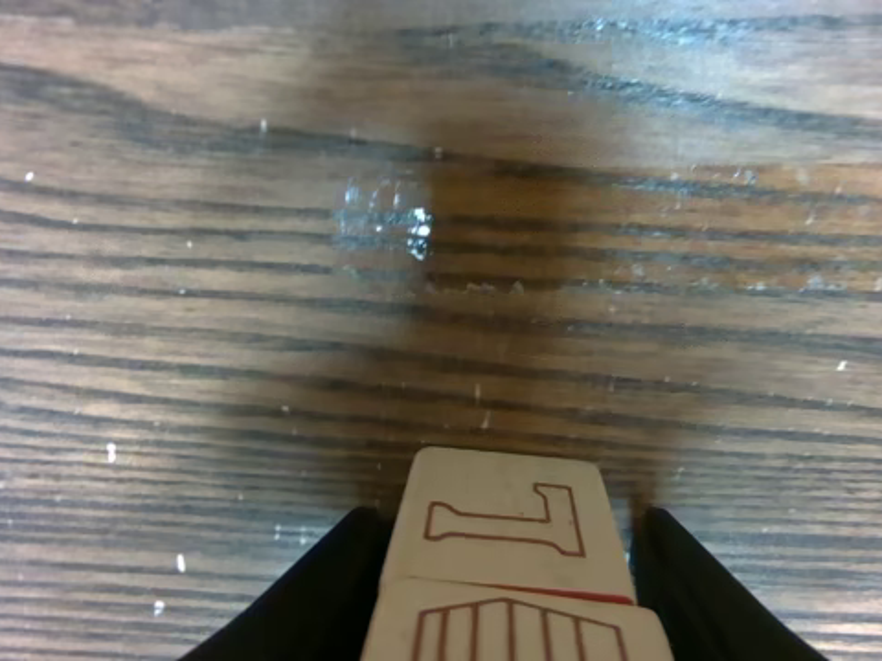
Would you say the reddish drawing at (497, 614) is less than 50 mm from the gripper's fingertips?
yes
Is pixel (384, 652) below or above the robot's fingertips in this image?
below
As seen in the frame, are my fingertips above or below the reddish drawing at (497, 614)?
above
